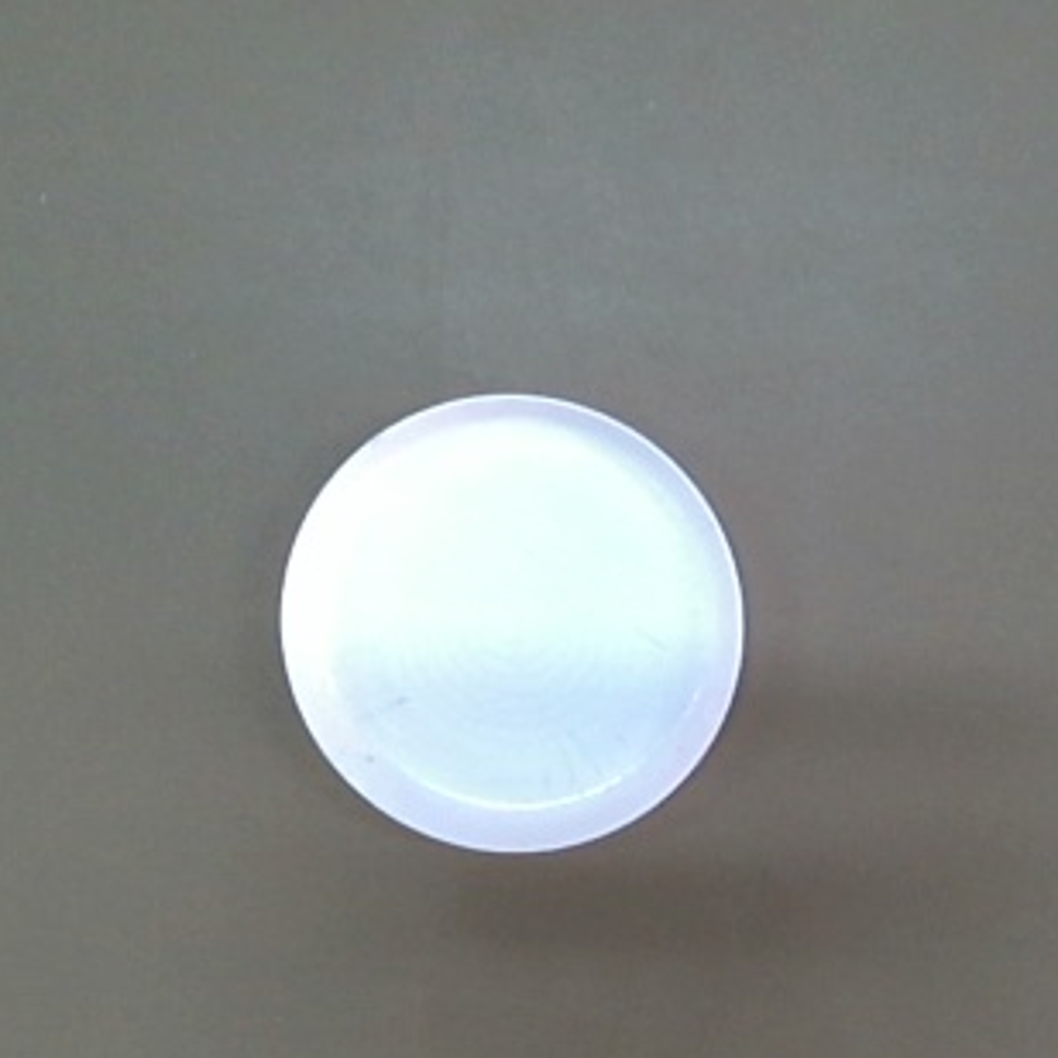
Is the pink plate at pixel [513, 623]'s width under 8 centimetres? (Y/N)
N.
